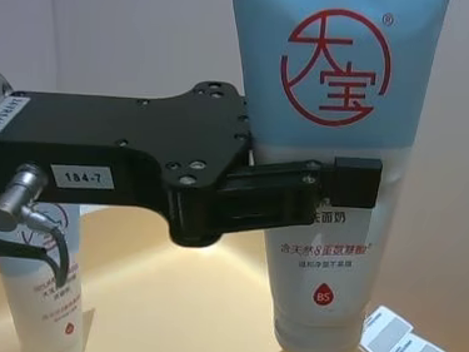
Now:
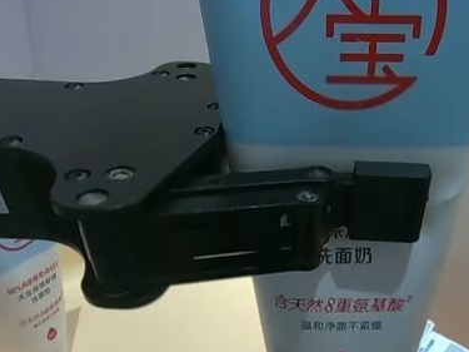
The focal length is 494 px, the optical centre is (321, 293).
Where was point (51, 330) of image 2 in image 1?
[69, 325]
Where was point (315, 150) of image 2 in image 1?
moved
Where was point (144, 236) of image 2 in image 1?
moved
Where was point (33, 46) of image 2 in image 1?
[60, 74]
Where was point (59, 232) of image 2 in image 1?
moved
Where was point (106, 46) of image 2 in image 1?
[126, 75]
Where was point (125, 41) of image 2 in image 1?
[143, 71]
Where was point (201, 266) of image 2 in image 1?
moved
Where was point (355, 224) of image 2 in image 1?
moved
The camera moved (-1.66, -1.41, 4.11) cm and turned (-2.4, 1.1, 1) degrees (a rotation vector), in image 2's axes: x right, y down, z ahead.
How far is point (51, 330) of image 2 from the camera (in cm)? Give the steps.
In image 1: (69, 325)
Lens distortion: small
With the camera's turn undone = (69, 325) rotated by (2.4, -1.1, -1) degrees = (58, 309)
Shift in y = 309 − 330 = -21 px
Pixels from centre = 309 − 293 = 16 px
Depth = (focal length × move down − pixels from centre × move ahead) ÷ shift = (494 × (-1.41) − 16 × 4.11) ÷ (-21) = (-696.54 − 65.76) ÷ (-21) = -762.3 ÷ (-21) = 36.3 cm
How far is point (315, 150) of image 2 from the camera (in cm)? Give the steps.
In image 1: it moved, so can't triangulate
Depth ≈ 10.6 cm
